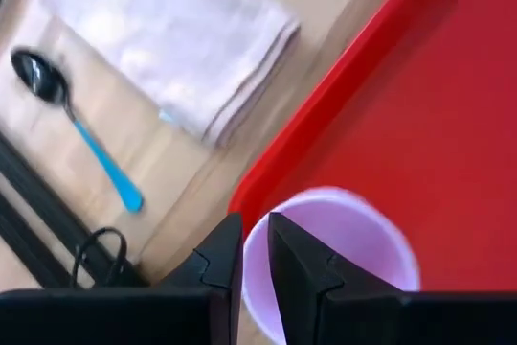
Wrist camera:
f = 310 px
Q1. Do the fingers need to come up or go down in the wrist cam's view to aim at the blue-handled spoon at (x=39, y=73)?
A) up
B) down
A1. A) up

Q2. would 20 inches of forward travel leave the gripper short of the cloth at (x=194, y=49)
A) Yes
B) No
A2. B) No

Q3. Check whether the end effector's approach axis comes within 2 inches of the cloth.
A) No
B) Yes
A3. A) No

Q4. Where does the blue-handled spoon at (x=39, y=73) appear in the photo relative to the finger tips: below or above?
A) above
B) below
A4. A) above

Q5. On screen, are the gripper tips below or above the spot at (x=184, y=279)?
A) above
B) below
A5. A) above

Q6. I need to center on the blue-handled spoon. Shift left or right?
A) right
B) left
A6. B) left

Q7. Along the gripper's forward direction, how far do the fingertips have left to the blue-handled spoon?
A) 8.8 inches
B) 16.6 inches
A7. A) 8.8 inches

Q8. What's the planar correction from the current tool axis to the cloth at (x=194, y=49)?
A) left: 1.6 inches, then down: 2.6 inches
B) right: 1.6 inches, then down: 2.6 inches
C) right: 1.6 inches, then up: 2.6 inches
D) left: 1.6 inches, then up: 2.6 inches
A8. D) left: 1.6 inches, then up: 2.6 inches

